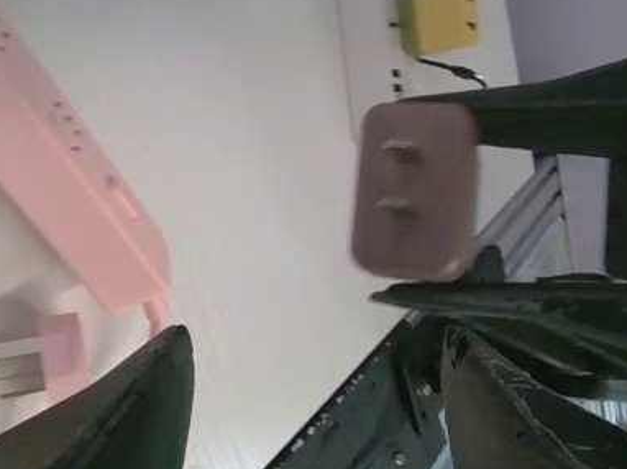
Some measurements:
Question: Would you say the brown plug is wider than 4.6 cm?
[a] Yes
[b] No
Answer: b

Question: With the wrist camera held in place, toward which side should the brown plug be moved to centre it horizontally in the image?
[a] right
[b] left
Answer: b

